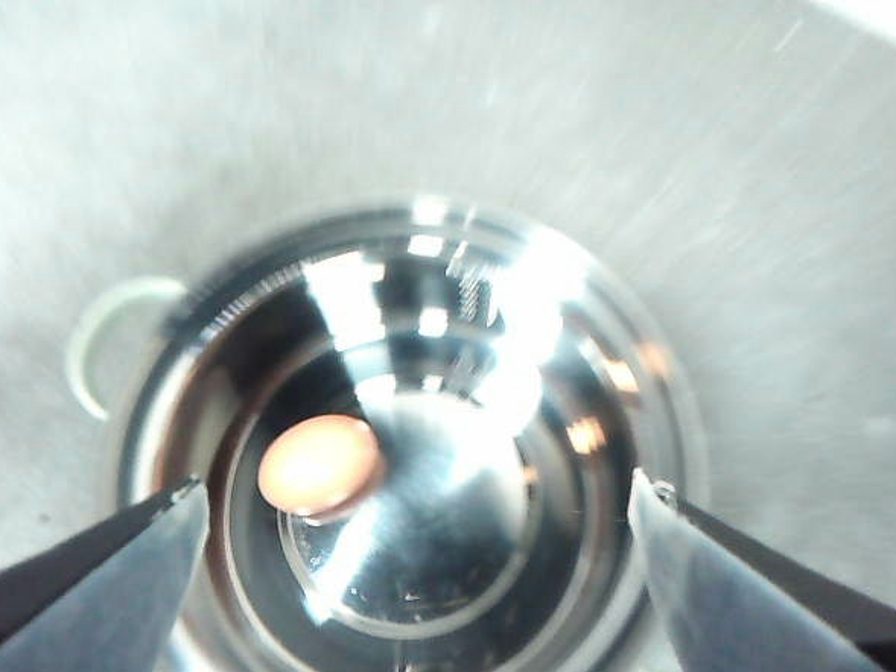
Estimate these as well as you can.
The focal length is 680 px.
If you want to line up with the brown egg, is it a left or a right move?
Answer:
left
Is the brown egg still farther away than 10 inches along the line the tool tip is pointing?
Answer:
no
